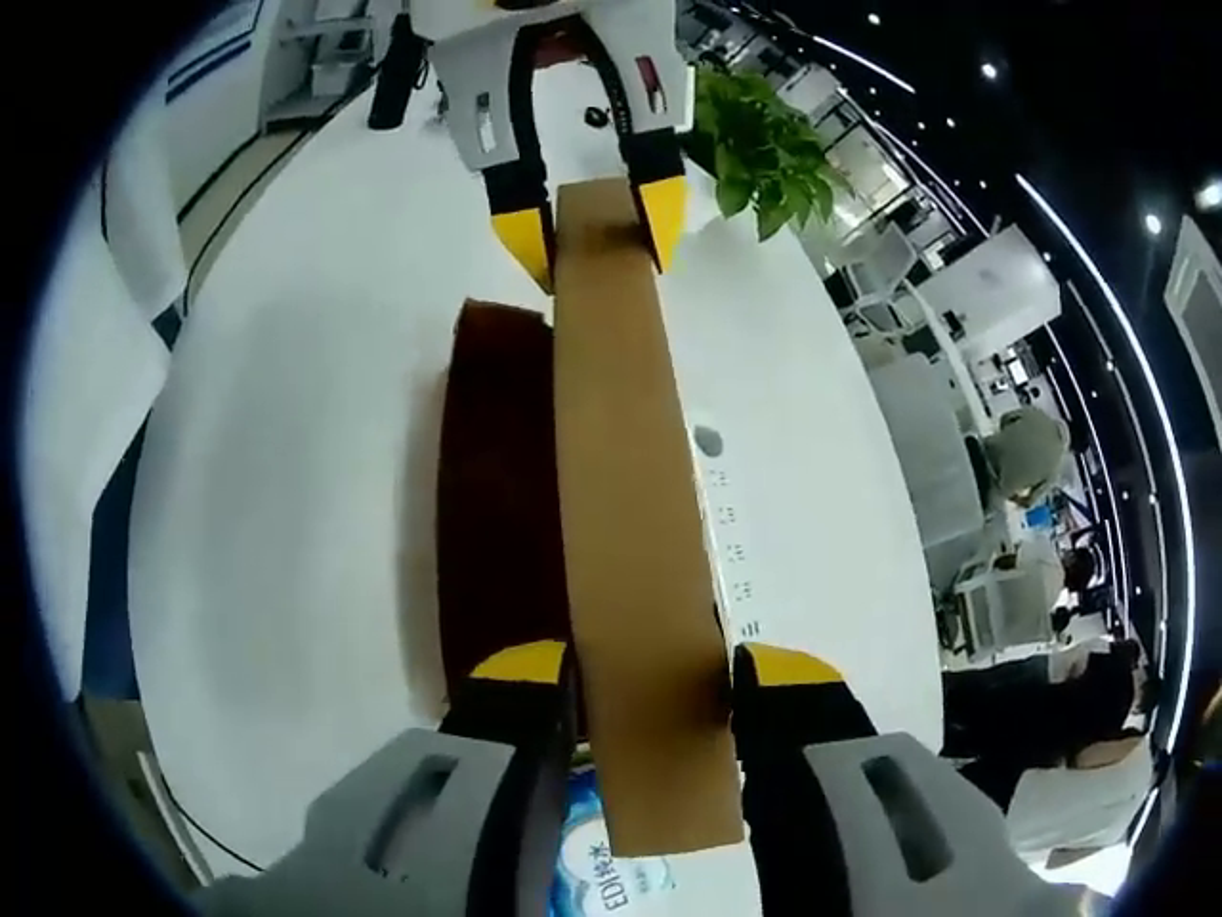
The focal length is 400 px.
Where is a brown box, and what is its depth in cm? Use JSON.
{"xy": [646, 635], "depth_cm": 10.3}
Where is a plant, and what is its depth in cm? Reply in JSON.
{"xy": [760, 148], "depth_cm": 43.0}
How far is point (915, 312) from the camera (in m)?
2.391
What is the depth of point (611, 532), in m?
0.114
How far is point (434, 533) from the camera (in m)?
0.271
